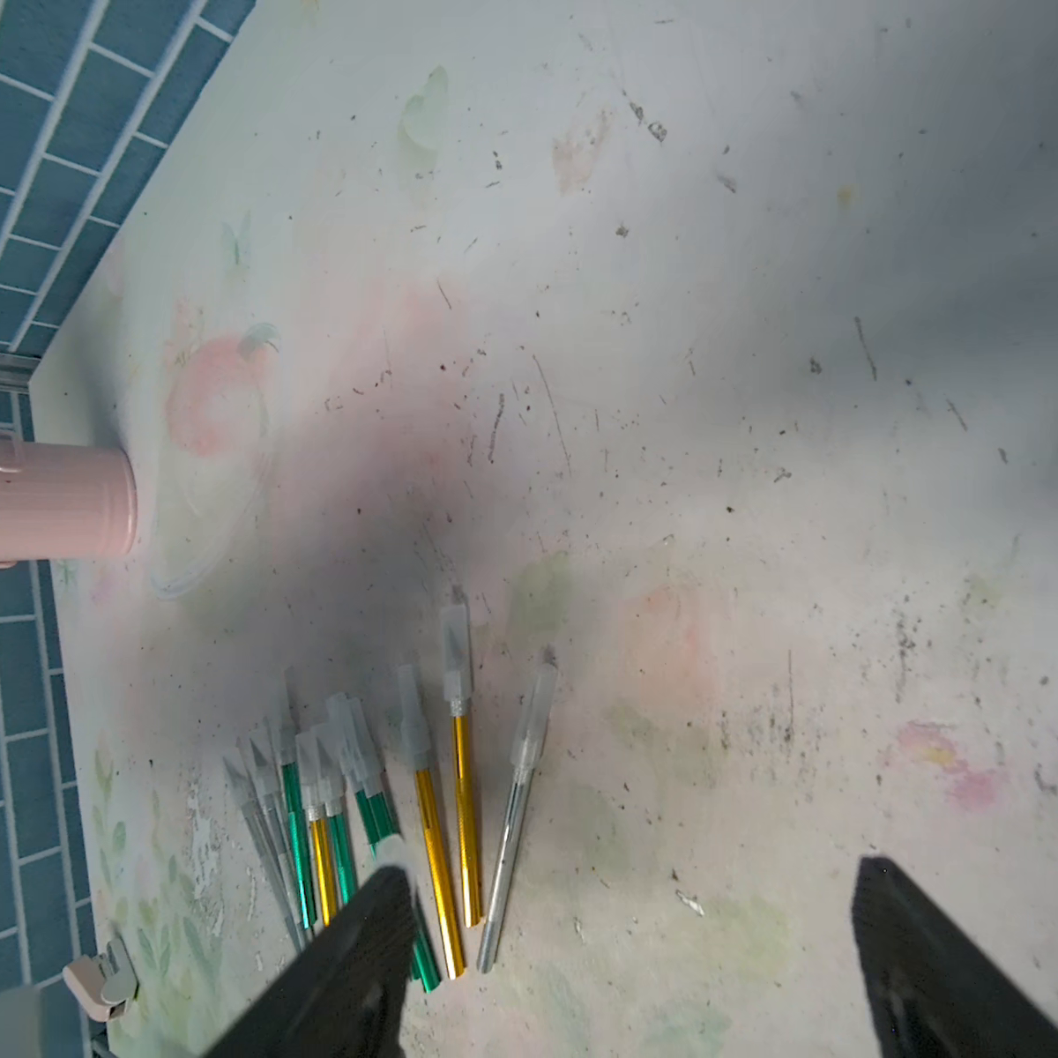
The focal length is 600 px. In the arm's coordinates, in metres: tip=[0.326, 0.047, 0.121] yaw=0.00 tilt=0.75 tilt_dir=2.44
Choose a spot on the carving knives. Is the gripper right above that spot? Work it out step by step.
Carving knives: at (464, 808)
Where the gripper would land: (830, 718)
Error right in the picture ≈ -0.165 m
Error up in the picture ≈ -0.065 m
Picture right, in the arm's axes = (cos(yaw), sin(yaw)) = (cos(0.00), sin(0.00)) = (1.000, 0.000)
Picture up, in the arm's axes = (-sin(yaw), cos(yaw)) = (0.000, 1.000)
Move = error right · picture right + error up · picture up = -0.165 · (1.000, 0.000) + (-0.065) · (0.000, 1.000) = (-0.165, -0.065) m
Target = tip + move = (0.326, 0.047) + (-0.165, -0.065) = (0.161, -0.018) m
Distance to move = √((-0.165)² + (-0.065)²) = 0.177 m
Lined up (within 0.02 m)? 0.177 ≥ 0.02, so no
